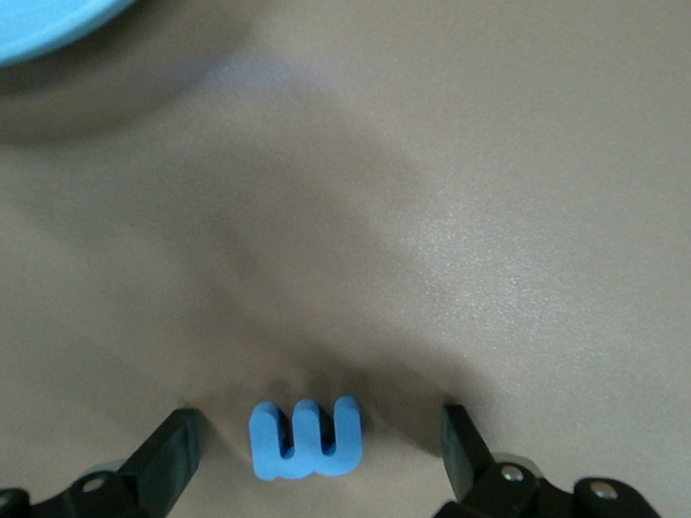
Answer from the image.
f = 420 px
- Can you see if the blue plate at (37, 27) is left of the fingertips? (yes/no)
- Yes
